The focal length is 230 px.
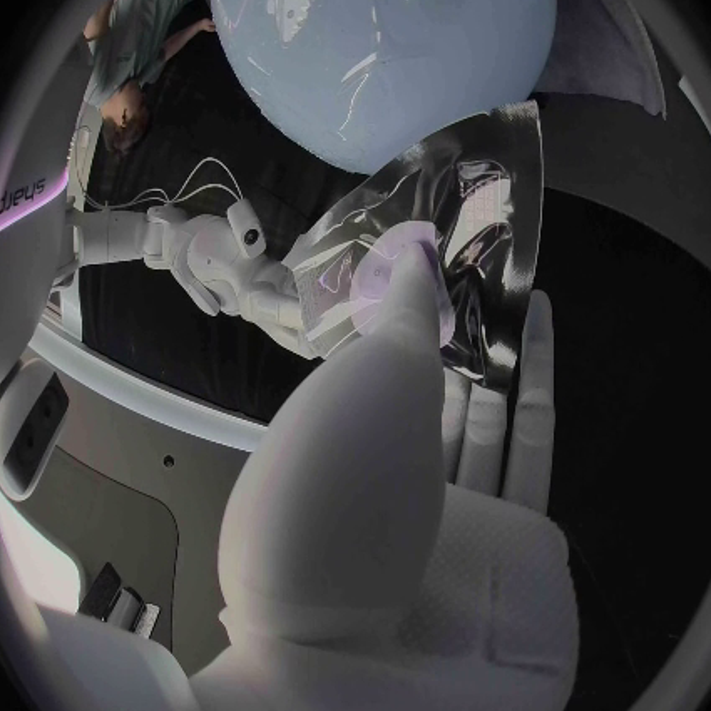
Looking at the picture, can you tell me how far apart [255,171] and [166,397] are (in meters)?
1.356

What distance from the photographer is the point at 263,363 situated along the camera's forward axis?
57.82 inches

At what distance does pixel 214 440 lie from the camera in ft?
4.603

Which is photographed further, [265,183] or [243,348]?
[243,348]

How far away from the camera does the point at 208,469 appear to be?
1.266 meters

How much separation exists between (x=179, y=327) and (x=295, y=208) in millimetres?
930

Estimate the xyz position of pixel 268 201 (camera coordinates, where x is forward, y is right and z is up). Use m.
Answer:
(1.042, -0.457, 0.637)

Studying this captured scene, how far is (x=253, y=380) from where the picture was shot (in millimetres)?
1521

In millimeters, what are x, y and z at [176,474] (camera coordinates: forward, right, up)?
(1115, -1137, -587)

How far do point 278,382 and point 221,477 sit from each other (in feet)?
2.178

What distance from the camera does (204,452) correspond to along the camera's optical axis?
1312 millimetres

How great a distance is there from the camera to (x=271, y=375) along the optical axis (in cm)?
152.8

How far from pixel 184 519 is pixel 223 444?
511 mm

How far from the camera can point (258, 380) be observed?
60.21 inches

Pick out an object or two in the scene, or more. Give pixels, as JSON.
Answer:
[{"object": "mask", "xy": [462, 225]}, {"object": "balloon", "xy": [387, 44]}]

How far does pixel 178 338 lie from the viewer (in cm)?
124.4
